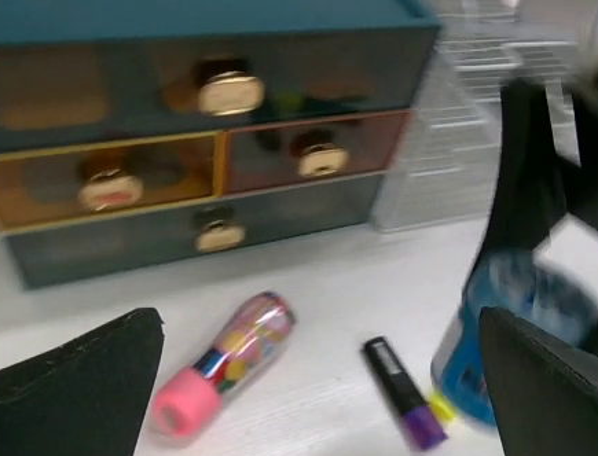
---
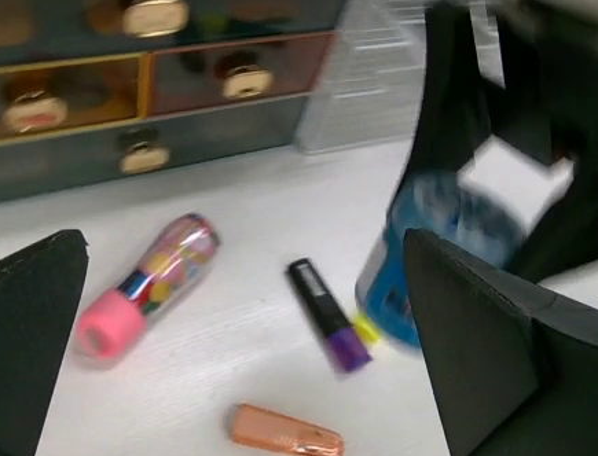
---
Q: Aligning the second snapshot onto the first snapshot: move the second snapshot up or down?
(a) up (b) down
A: (b)
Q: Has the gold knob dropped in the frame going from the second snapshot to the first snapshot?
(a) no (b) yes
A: (b)
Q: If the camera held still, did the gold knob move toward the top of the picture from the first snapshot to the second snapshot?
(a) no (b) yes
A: (b)
